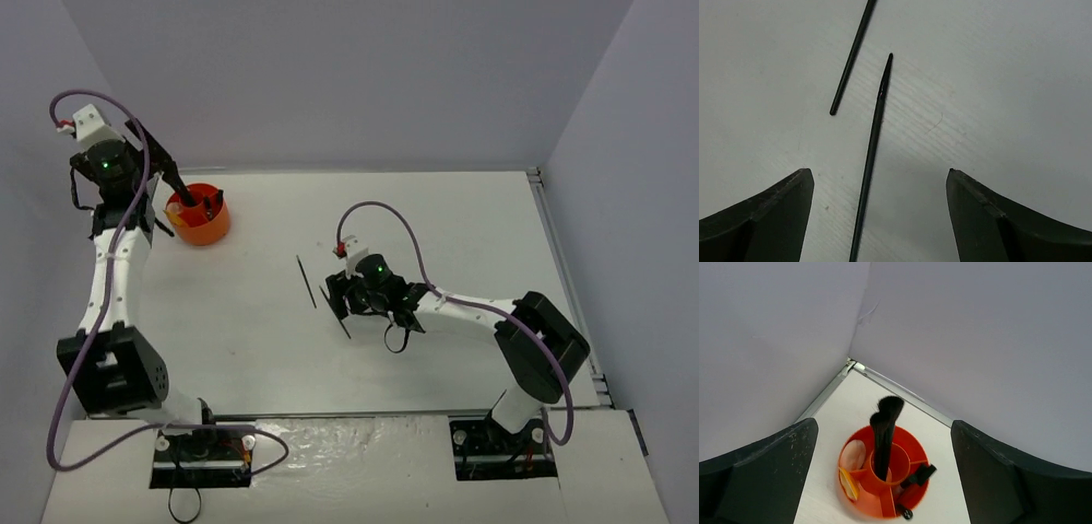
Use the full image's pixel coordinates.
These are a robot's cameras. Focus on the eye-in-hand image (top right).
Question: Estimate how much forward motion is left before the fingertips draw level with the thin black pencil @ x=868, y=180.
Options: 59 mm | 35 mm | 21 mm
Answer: 35 mm

